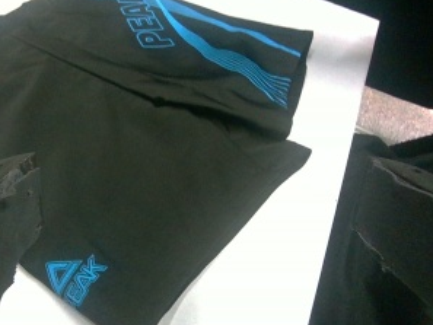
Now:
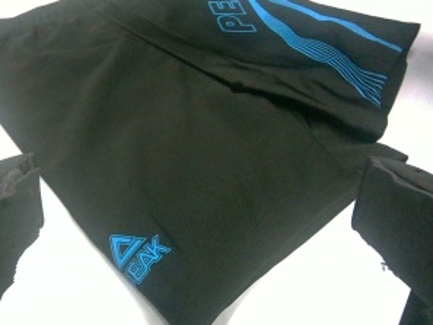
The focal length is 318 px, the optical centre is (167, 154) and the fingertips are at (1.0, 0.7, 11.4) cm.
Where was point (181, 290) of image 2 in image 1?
[120, 305]
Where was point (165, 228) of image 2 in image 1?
[100, 246]
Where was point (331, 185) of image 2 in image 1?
[251, 184]
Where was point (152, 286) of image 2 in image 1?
[91, 305]
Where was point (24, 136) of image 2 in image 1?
out of view
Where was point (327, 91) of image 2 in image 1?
[240, 98]
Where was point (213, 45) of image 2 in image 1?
[134, 62]
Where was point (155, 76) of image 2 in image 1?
[79, 97]
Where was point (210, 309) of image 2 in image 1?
[150, 318]
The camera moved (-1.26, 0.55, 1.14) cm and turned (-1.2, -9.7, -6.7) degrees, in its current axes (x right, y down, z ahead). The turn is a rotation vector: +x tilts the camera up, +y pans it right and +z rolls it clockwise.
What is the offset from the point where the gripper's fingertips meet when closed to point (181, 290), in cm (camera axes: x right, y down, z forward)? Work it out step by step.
In image 1: (120, 305)
Lens distortion: small
Without the rotation = (120, 305) rotated by (1.2, 9.7, 6.7) degrees = (158, 292)
Shift in x = 158 - 181 = -23 px
Pixels from centre = 158 - 167 = -9 px
Depth = (focal length × move right - pixels from centre × move ahead) / shift = (318 × (-1.26) - (-9) × 1.14) / (-23) = (-400.68 - (-10.26)) / (-23) = -390.42 / (-23) = 17.0 cm
Right of the camera = (x - centre x) × depth / focal length = (181 - 167) × 17.0 / 318 = 0.7 cm
Down from the camera = (y - centre y) × depth / focal length = (290 - 154) × 17.0 / 318 = 7.3 cm
From the fingertips = (right, down, depth) - fingertips = (0.7, 7.3, 17.0) - (1.0, 0.7, 11.4) = (-0.3, 6.6, 5.6) cm
Between the fingers? no
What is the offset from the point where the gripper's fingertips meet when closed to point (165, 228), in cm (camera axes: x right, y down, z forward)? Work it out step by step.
In image 1: (100, 246)
Lens distortion: small
Without the rotation = (100, 246) rotated by (1.2, 9.7, 6.7) degrees = (145, 232)
Shift in x = 145 - 165 = -20 px
Pixels from centre = 145 - 167 = -22 px
Depth = (focal length × move right - pixels from centre × move ahead) / shift = (318 × (-1.26) - (-22) × 1.14) / (-20) = (-400.68 - (-25.08)) / (-20) = -375.6 / (-20) = 18.8 cm
Right of the camera = (x - centre x) × depth / focal length = (165 - 167) × 18.8 / 318 = -0.1 cm
Down from the camera = (y - centre y) × depth / focal length = (228 - 154) × 18.8 / 318 = 4.4 cm
From the fingertips = (right, down, depth) - fingertips = (-0.1, 4.4, 18.8) - (1.0, 0.7, 11.4) = (-1.1, 3.7, 7.4) cm
Between the fingers? no
